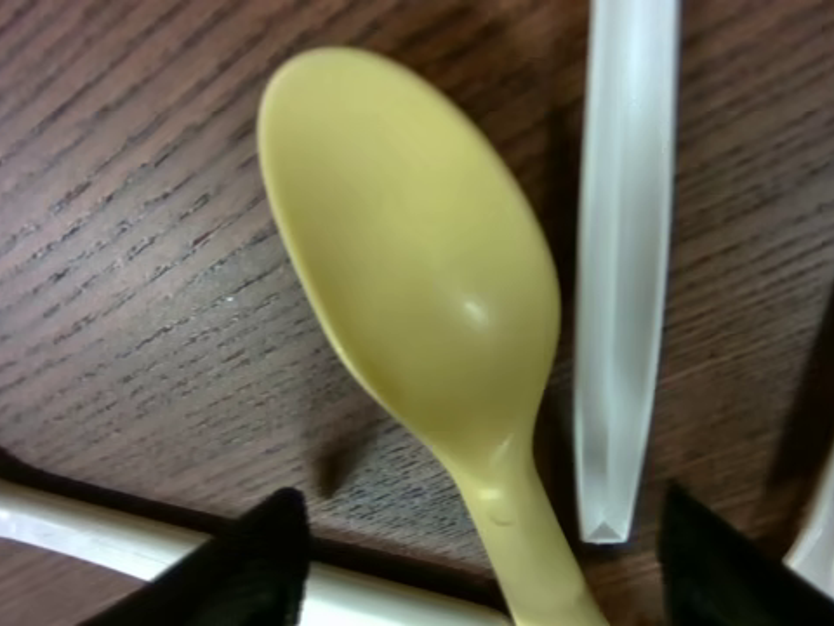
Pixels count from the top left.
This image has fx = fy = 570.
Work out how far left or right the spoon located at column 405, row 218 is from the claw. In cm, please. The left-right offset of the spoon located at column 405, row 218 with respect to the end effector is 1 cm to the left.
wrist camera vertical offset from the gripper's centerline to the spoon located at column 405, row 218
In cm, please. In the gripper's frame, the spoon located at column 405, row 218 sits relative to its pointing line, up or down, at 5 cm up.
